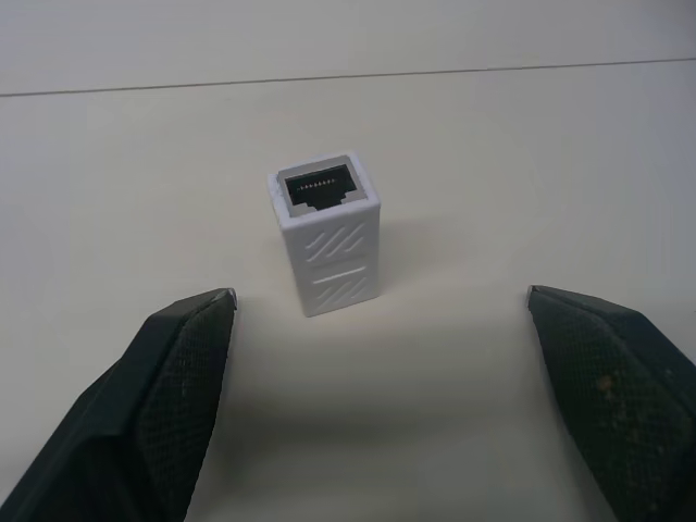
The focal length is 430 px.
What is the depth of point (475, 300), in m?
0.107
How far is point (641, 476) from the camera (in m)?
0.062
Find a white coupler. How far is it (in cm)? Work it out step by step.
Position in the image: (324, 235)
Edge pixels: (285, 246), (378, 219)
Span in the image = √((378 − 285)² + (246 − 219)²) = 97 px
Actual span ≈ 2.0 cm
Distance = focal length × actual span ÷ span in the image = 430 × 2.0 ÷ 97 = 8.9 cm
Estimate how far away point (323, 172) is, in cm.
9.2
